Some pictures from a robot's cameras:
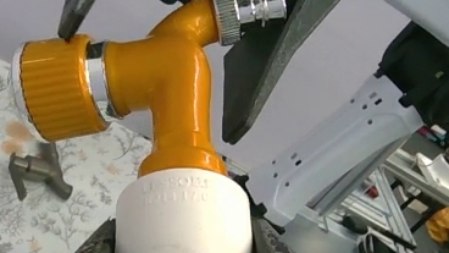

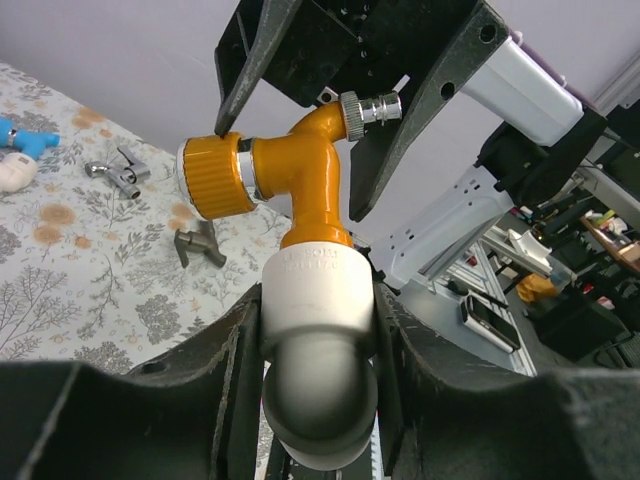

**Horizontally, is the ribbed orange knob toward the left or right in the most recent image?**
left

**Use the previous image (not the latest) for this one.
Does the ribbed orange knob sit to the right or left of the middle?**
left

